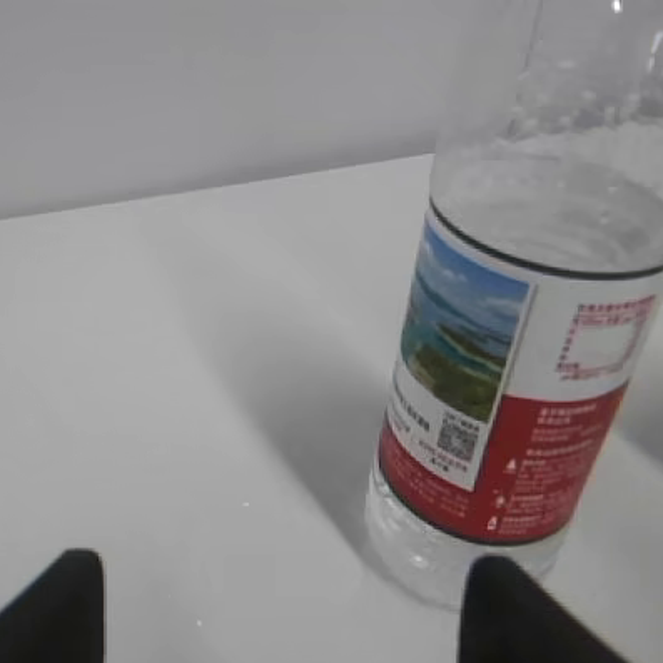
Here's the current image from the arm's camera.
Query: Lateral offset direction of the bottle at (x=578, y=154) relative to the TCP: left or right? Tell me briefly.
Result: My answer: right.
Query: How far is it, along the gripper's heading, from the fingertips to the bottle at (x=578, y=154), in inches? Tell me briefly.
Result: The bottle at (x=578, y=154) is 3 inches ahead.
